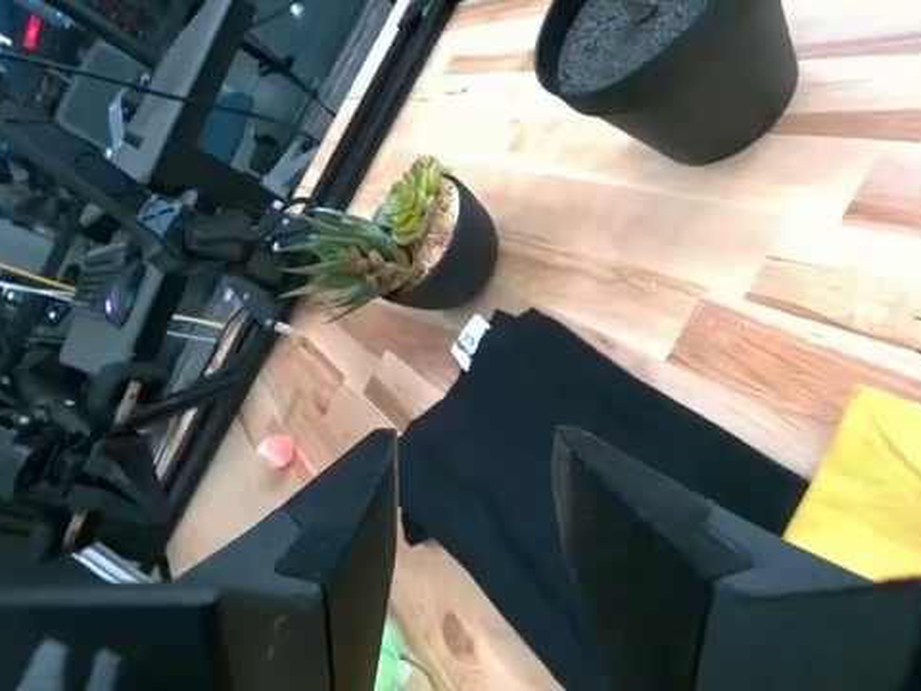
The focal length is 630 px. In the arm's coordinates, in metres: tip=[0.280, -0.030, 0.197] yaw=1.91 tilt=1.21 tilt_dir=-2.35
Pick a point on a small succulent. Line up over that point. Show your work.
Small succulent: at (405, 210)
Going straight down, the gripper lands at: (904, 629)
Offset right in the picture ≈ -0.168 m
Offset up in the picture ≈ 0.293 m
Picture right, in the arm's axes = (cos(yaw), sin(yaw)) = (cos(1.91), sin(1.91)) = (-0.333, 0.943)
Picture up, in the arm's axes = (-sin(yaw), cos(yaw)) = (-0.943, -0.333)
Move = offset right · picture right + offset up · picture up = -0.168 · (-0.333, 0.943) + 0.293 · (-0.943, -0.333) = (-0.220, -0.256) m
New position = tip + move = (0.280, -0.030) + (-0.220, -0.256) = (0.060, -0.286) m
Length of the move = √((-0.220)² + (-0.256)²) = 0.338 m
Already lined up (within 0.02 m)? 0.338 ≥ 0.02, so no
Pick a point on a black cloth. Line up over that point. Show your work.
Black cloth: at (538, 384)
Going straight down, the gripper lands at: (904, 629)
Offset right in the picture ≈ -0.128 m
Offset up in the picture ≈ 0.157 m
Picture right, in the arm's axes = (cos(yaw), sin(yaw)) = (cos(1.91), sin(1.91)) = (-0.333, 0.943)
Picture up, in the arm's axes = (-sin(yaw), cos(yaw)) = (-0.943, -0.333)
Move = offset right · picture right + offset up · picture up = -0.128 · (-0.333, 0.943) + 0.157 · (-0.943, -0.333) = (-0.105, -0.173) m
New position = tip + move = (0.280, -0.030) + (-0.105, -0.173) = (0.175, -0.203) m
Length of the move = √((-0.105)² + (-0.173)²) = 0.202 m
Already lined up (within 0.02 m)? 0.202 ≥ 0.02, so no
